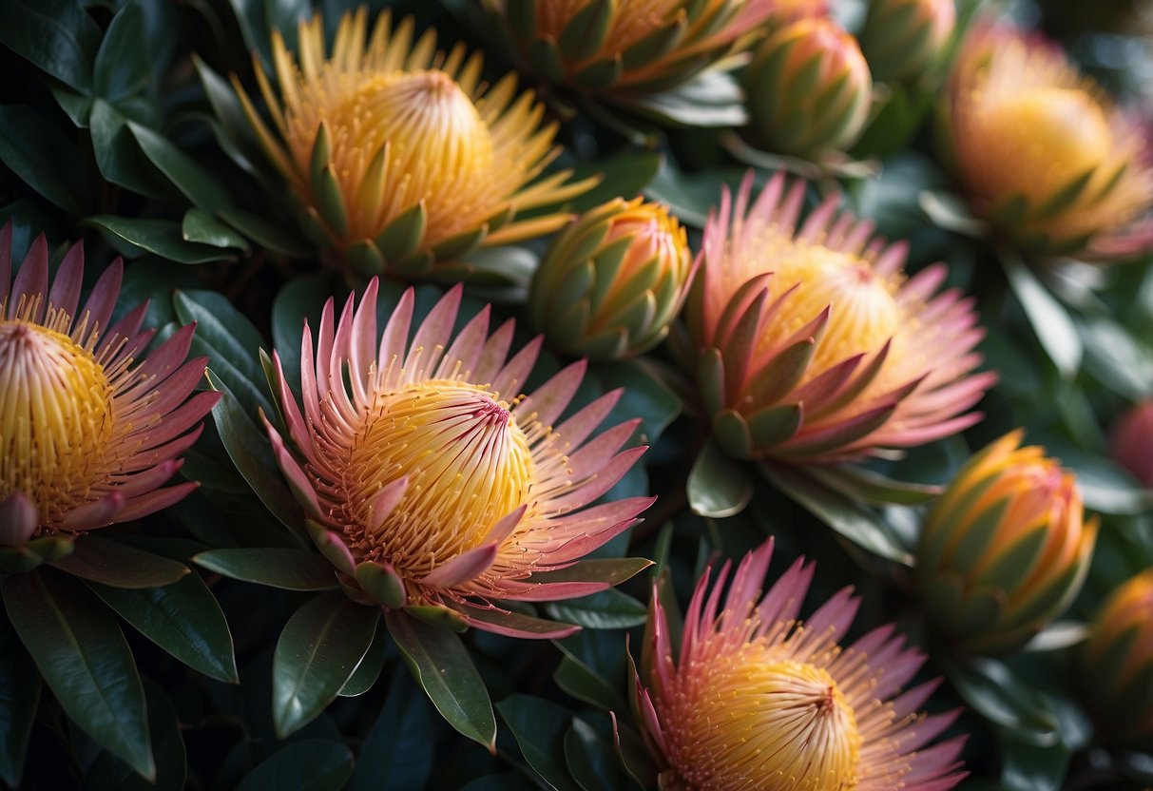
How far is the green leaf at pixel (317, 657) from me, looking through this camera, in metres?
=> 0.512 metres
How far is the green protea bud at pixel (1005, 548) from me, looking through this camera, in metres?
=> 0.647 metres
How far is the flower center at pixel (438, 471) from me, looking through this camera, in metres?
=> 0.532 metres
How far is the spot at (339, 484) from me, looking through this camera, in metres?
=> 0.545 metres
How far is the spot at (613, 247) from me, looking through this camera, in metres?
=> 0.599 metres
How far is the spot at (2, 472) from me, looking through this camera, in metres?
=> 0.497 metres
